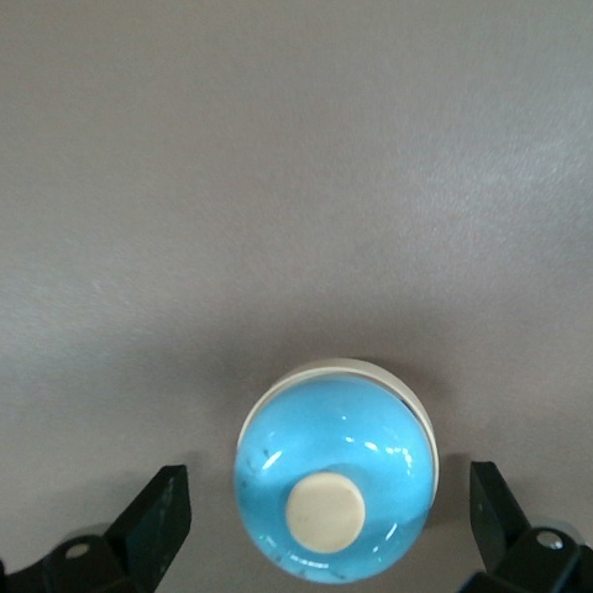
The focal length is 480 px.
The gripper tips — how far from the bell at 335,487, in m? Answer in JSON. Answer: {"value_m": 0.044}
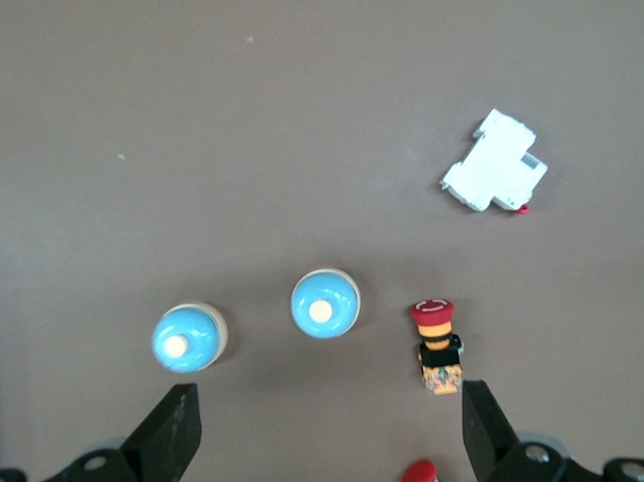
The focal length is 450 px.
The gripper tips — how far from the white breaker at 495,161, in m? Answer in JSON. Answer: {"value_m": 0.270}
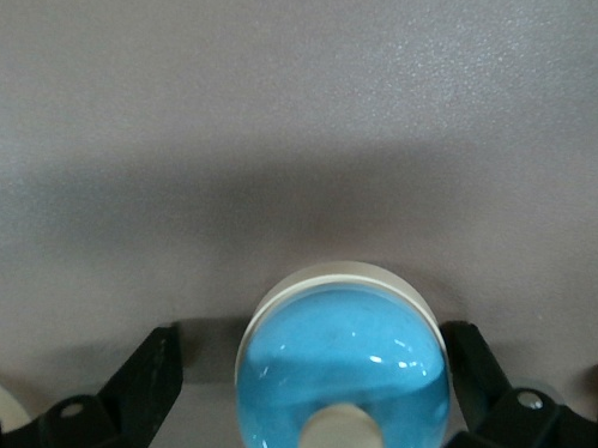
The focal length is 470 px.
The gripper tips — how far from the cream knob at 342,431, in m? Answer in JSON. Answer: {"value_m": 0.059}
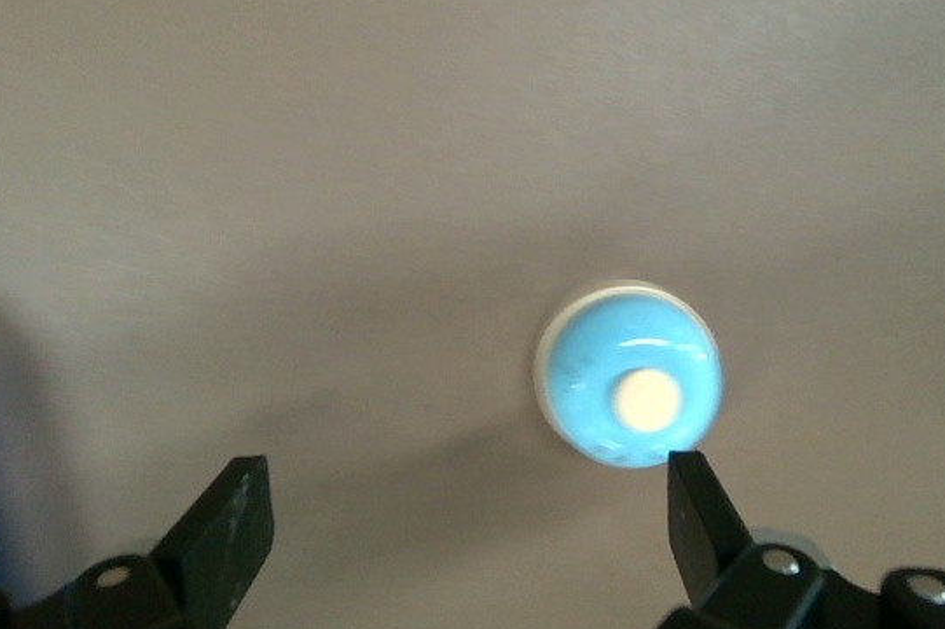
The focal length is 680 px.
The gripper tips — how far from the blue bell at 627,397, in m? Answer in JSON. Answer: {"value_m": 0.070}
